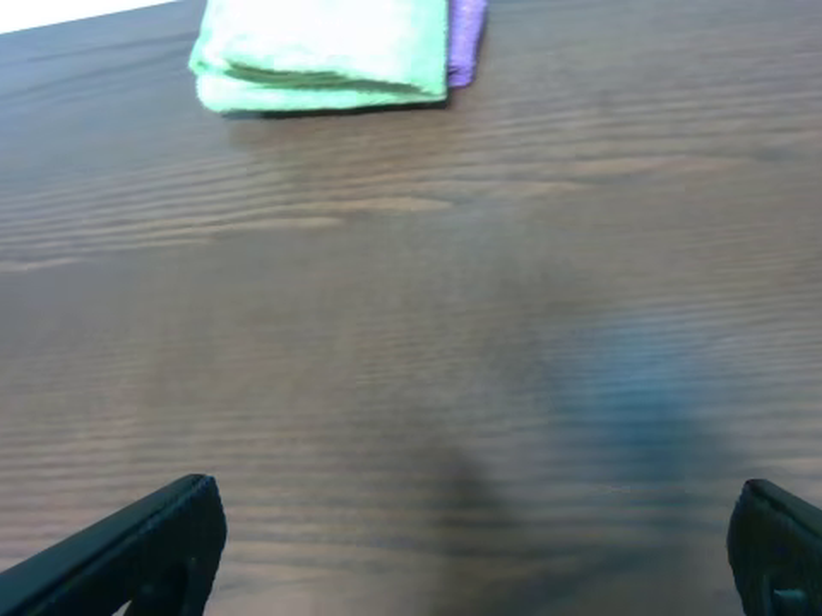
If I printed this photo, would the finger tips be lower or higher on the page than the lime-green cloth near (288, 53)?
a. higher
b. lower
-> b
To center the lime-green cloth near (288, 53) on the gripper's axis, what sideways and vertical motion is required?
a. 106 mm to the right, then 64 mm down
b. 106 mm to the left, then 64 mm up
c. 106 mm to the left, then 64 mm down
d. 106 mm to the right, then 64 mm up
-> b
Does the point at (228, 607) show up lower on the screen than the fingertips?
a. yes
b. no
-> a
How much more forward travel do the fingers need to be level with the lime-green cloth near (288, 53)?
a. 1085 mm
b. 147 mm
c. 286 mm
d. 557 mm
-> c
